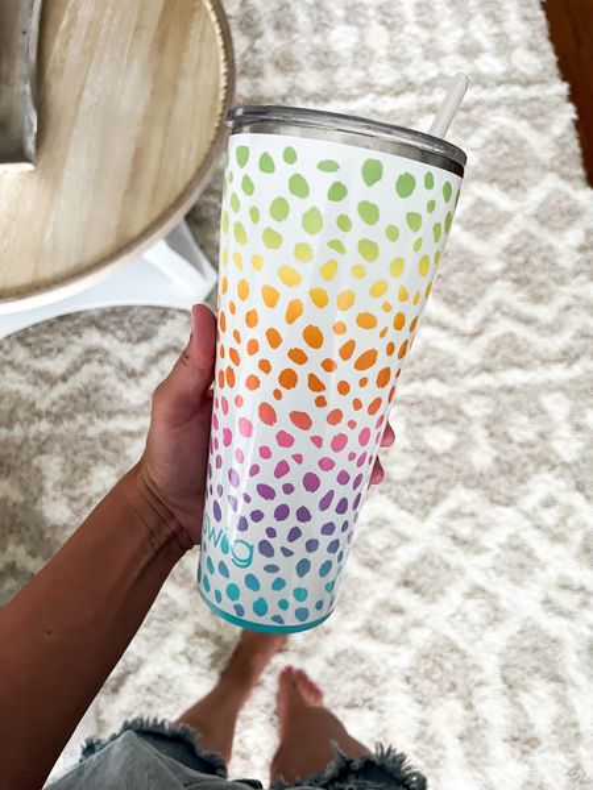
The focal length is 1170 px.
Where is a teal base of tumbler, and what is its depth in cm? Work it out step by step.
Location: (260, 624)
Opposite edges: (202, 599), (319, 624)
Size in the image = sqrt((319 - 202)^2 + (624 - 599)^2) = 120 px
Physical size ≈ 6.0 cm
Distance from the camera = focal length * physical size / size in the image = 1170 * 6.0 / 120 = 58.5 cm
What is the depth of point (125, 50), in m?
0.766
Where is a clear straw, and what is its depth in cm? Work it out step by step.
Location: (450, 105)
Opposite edges: (435, 136), (464, 74)
Size in the image = sqrt((464 - 435)^2 + (136 - 74)^2) = 68 px
Physical size ≈ 3.1 cm
Distance from the camera = focal length * physical size / size in the image = 1170 * 3.1 / 68 = 53.3 cm
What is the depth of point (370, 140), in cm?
48.3
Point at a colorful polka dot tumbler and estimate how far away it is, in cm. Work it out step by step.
Location: (312, 345)
Opposite edges: (257, 630), (352, 120)
Size in the image = sqrt((352 - 257)^2 + (630 - 120)^2) = 519 px
Physical size ≈ 23.2 cm
Distance from the camera = focal length * physical size / size in the image = 1170 * 23.2 / 519 = 52.3 cm
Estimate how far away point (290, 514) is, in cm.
55.7
